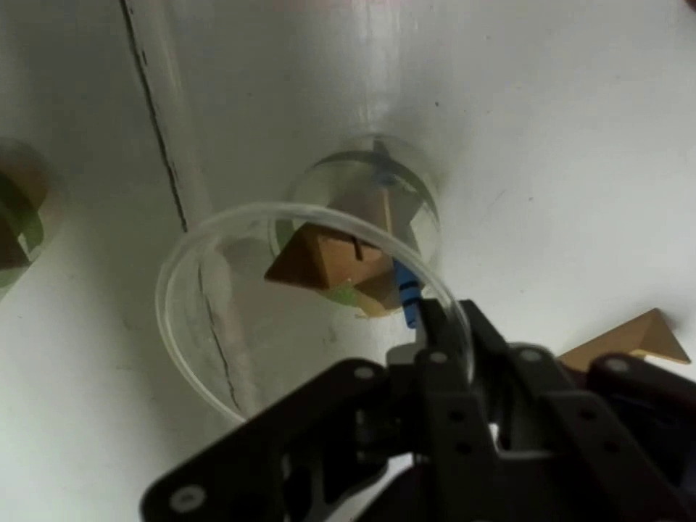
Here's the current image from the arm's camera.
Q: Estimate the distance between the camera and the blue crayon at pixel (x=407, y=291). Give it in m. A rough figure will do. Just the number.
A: 0.17
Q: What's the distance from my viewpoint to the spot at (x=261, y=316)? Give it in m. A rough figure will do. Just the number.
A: 0.29
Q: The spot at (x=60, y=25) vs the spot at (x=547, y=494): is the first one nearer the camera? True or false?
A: False.
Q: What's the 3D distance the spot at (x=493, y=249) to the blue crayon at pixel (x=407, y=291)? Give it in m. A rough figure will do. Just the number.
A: 0.09
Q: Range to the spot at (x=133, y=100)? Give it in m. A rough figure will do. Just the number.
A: 0.24
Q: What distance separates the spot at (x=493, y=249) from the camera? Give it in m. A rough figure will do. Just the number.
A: 0.24
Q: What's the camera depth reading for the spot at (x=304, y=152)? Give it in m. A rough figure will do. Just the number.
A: 0.23
